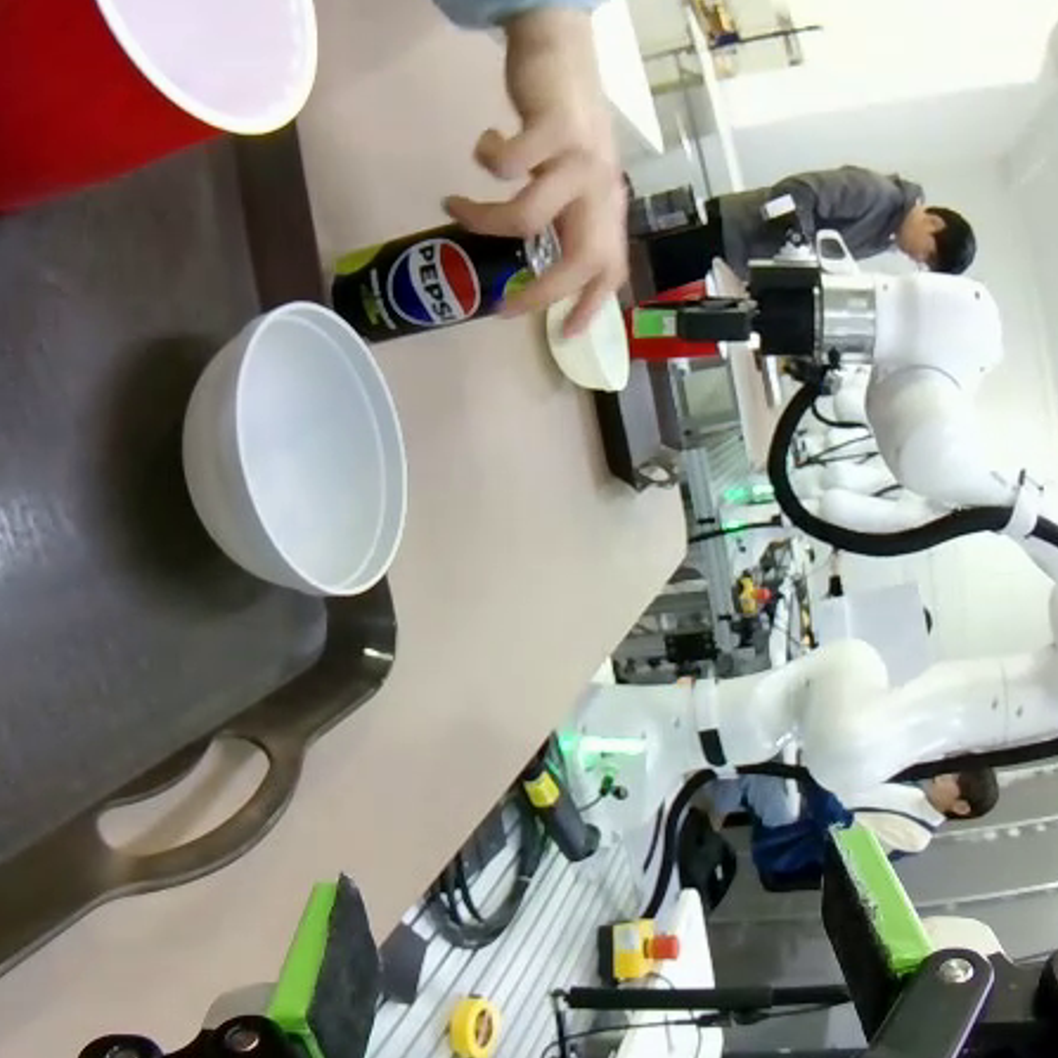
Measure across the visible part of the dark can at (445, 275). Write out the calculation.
Physical span ≈ 4.8 cm
Edges: (434, 231), (457, 323)
Span in pixels = √((457 - 434)² + (323 - 231)²) = 95 px
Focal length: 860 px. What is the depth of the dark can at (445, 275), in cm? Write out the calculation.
Distance from the camera = focal length × physical span / span in pixels = 860 × 4.8 / 95 = 43.5 cm
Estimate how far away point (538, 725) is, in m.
0.622
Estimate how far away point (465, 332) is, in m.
0.598
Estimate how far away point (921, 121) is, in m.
4.175
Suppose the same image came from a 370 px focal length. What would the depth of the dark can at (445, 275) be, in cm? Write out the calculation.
Distance from the camera = focal length × physical span / span in pixels = 370 × 4.8 / 95 = 18.7 cm
